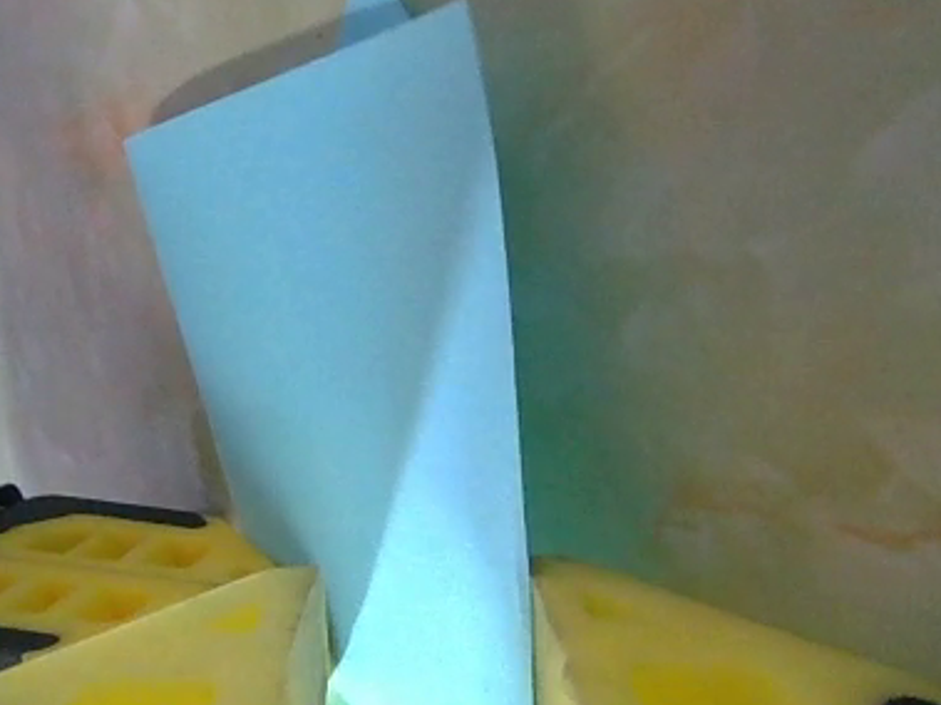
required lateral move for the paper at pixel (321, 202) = Left
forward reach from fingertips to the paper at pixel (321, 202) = 46 millimetres
